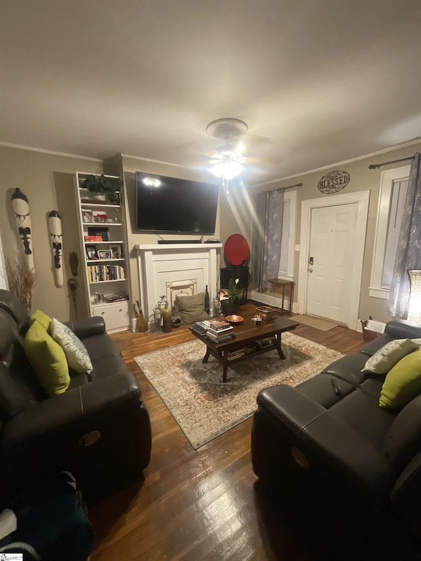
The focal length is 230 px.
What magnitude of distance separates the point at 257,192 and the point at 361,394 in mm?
4212

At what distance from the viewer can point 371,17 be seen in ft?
3.98

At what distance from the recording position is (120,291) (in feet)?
12.1

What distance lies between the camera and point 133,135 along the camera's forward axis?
2562 millimetres

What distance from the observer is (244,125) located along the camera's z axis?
226 centimetres

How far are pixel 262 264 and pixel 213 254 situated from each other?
126cm

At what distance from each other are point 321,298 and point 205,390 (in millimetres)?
2774

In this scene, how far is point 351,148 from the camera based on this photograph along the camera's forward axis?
9.66 feet

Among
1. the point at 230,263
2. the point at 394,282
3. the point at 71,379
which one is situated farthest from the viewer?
the point at 230,263

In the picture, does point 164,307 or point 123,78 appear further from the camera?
point 164,307

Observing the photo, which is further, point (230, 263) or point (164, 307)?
point (230, 263)

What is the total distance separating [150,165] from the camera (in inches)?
134

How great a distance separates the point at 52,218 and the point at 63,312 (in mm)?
1323

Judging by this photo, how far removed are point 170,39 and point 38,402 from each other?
7.14 feet

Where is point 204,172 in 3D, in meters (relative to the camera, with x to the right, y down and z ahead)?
(-0.10, -1.79, 3.89)

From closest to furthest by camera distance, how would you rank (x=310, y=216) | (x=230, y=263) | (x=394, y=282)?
(x=394, y=282) → (x=310, y=216) → (x=230, y=263)

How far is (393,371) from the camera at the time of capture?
136 cm

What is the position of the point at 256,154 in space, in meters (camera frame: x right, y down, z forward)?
(0.62, -1.69, 3.15)

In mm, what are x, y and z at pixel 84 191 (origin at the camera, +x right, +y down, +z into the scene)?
(-1740, -1227, 3230)

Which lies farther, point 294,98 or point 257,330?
point 257,330

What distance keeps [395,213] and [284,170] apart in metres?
1.72

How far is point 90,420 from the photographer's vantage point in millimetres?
1133

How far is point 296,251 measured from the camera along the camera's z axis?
14.1 ft
